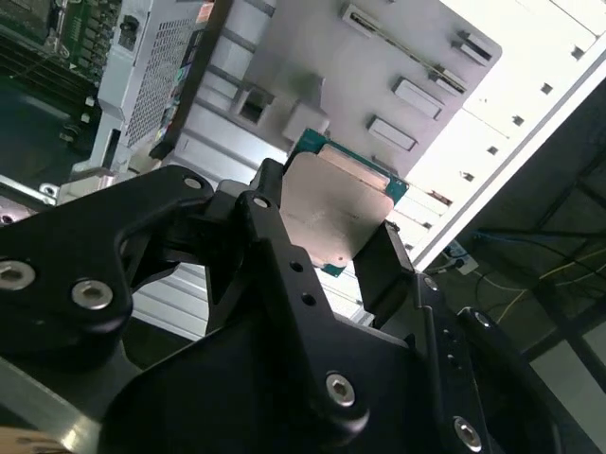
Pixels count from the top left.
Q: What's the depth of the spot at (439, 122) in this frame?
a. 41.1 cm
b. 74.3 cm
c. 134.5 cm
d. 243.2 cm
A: a. 41.1 cm
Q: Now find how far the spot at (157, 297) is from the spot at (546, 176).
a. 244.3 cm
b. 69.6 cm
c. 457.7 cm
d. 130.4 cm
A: d. 130.4 cm
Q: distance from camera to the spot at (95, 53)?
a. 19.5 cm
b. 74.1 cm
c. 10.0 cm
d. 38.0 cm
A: d. 38.0 cm
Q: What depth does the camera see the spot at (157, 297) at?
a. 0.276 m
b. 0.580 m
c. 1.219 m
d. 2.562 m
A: b. 0.580 m
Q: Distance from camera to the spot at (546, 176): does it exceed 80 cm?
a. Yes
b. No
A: a. Yes
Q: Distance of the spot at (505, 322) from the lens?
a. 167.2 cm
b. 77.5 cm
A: a. 167.2 cm
